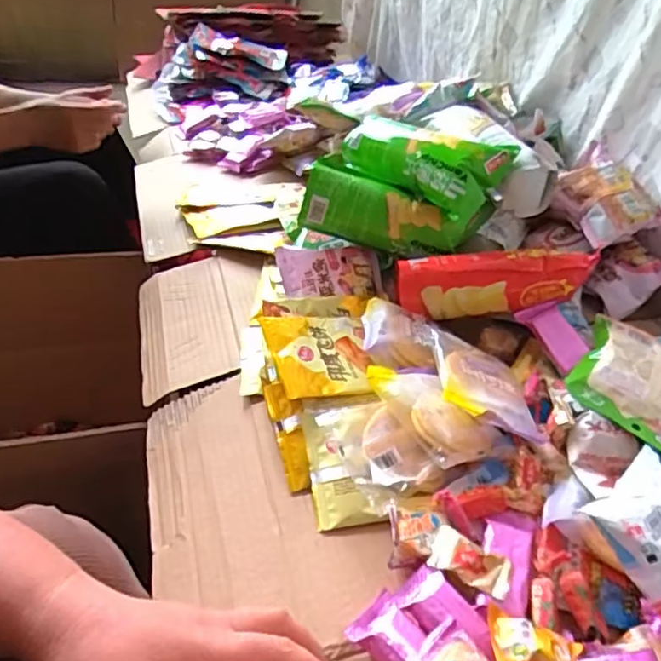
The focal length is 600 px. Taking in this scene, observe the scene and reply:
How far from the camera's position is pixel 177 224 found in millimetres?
847

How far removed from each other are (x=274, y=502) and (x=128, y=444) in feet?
0.693

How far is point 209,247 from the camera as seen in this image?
2.620ft

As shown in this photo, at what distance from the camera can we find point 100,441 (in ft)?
2.044

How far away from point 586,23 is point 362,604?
78.7 centimetres

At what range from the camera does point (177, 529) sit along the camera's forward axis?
0.510m

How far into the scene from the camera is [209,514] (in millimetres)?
512

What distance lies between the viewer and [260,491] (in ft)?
1.699

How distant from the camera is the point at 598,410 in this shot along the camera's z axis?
0.534 metres

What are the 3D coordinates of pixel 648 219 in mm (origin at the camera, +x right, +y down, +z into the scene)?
(365, -129, 697)

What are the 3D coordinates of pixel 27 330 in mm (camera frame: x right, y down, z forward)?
(-483, -1, 931)

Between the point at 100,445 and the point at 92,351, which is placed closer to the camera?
the point at 100,445

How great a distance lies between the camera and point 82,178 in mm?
940

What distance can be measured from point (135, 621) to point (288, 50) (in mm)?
1324

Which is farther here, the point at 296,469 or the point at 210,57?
the point at 210,57

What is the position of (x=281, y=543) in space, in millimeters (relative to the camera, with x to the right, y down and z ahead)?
(-39, 169, 482)

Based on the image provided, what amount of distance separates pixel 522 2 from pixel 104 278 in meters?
0.770

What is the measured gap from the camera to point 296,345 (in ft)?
1.898

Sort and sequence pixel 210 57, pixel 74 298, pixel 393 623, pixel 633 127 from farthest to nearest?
1. pixel 210 57
2. pixel 74 298
3. pixel 633 127
4. pixel 393 623

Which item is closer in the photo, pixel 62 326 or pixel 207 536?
pixel 207 536

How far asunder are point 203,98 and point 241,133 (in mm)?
212

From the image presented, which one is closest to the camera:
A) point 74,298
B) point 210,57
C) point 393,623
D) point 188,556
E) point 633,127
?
point 393,623

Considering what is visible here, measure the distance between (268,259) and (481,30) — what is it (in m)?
0.606
